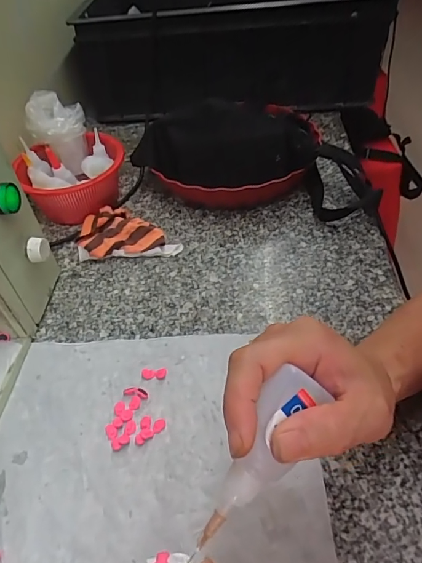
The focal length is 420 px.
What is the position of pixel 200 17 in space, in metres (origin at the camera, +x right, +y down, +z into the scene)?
(-0.016, -0.404, 0.640)

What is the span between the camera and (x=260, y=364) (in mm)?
193

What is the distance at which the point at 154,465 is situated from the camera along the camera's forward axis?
34.1 centimetres

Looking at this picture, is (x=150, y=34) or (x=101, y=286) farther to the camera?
(x=150, y=34)

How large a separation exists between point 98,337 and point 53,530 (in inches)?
7.18

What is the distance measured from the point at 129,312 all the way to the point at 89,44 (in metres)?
0.481

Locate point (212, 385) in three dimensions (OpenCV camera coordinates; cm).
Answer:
(0.1, 9.7, 38.8)

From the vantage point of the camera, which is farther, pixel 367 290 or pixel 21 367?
pixel 367 290

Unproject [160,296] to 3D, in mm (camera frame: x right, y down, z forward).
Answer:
(-58, 17, 474)

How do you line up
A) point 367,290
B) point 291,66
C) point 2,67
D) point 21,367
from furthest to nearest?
point 2,67, point 291,66, point 367,290, point 21,367

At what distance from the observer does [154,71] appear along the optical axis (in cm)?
73.4

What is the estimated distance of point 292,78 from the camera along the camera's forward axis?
0.695 metres

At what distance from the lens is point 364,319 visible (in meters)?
0.433

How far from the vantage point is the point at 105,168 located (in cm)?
53.4

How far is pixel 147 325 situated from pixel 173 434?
5.00 inches

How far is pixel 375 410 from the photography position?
0.629ft

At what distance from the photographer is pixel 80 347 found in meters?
0.426

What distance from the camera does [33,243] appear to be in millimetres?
412

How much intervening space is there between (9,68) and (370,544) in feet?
4.408

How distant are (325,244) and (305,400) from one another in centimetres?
35.1

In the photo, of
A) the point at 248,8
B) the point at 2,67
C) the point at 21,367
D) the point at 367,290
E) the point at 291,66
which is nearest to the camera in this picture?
the point at 21,367

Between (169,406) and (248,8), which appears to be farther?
(248,8)

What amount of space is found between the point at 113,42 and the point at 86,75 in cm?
9.5
